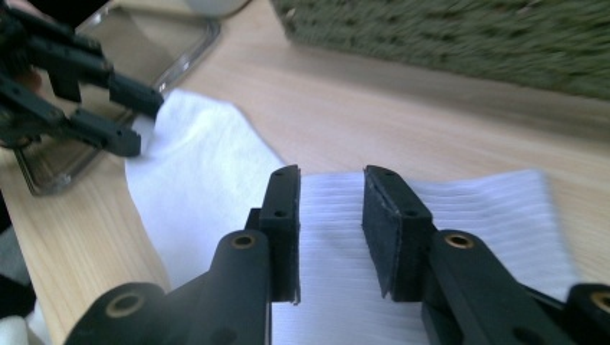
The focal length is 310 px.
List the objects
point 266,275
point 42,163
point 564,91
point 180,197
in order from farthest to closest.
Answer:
point 42,163 > point 180,197 > point 564,91 > point 266,275

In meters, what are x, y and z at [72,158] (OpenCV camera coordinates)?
(-0.187, -0.010, 0.250)

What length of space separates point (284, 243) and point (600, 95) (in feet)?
0.454

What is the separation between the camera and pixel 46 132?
182 millimetres

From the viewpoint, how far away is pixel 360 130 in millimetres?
161

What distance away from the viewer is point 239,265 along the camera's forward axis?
6.2cm

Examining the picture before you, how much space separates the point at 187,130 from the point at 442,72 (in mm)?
157

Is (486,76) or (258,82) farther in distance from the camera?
(258,82)

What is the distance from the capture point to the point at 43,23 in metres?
0.208

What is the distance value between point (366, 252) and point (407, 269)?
0.137ft

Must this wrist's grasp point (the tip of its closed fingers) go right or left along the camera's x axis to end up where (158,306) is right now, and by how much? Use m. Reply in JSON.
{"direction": "left", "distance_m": 0.035}

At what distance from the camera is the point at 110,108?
0.905 ft

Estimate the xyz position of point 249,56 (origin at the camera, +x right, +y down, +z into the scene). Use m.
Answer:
(-0.042, -0.088, 0.239)

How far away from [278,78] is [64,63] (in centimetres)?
14.4

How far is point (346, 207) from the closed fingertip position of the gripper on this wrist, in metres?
0.019

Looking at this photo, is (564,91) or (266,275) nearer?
(266,275)

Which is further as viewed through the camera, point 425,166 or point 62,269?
point 62,269

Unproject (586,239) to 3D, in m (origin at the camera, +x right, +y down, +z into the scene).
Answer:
(0.092, 0.022, 0.102)

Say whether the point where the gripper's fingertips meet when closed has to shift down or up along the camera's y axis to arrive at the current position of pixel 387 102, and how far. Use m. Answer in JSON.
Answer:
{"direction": "up", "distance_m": 0.042}

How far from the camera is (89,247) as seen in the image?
0.189 metres

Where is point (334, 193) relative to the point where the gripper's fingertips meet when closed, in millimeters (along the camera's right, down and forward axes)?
(4, 3, 27)

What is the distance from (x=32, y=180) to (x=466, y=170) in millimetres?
305

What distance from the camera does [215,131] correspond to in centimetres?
19.6

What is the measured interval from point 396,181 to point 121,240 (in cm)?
16.7

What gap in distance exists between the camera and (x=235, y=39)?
26.3cm

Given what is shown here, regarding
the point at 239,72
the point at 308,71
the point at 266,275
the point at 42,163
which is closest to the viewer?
the point at 266,275

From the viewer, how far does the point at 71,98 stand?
236mm
